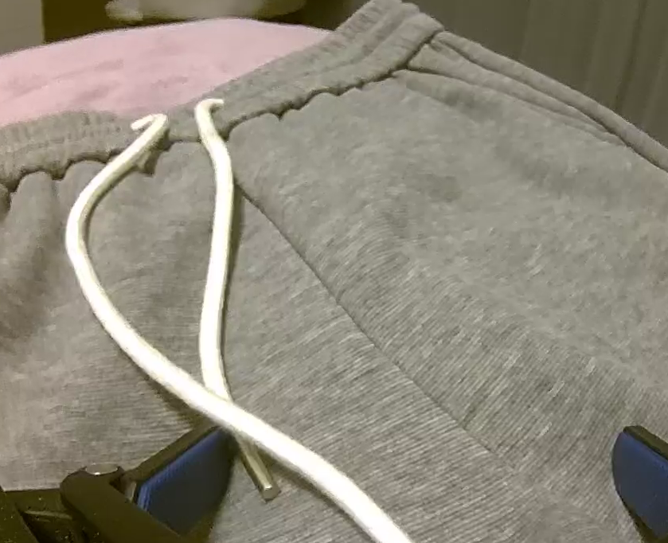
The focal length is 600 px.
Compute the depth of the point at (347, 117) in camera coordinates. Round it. The camera is 10 inches from the point at (347, 117).
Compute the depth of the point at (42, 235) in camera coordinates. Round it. The camera is 7 inches from the point at (42, 235).
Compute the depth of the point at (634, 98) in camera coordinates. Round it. The camera is 37 inches from the point at (634, 98).
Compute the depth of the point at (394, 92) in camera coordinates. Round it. The camera is 12 inches from the point at (394, 92).
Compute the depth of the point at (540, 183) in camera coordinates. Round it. The camera is 10 inches from the point at (540, 183).
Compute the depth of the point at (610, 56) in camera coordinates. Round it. The camera is 38 inches from the point at (610, 56).
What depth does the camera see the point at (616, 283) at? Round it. It's about 8 inches away.
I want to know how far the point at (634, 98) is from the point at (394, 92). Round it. It comes to 34 inches.
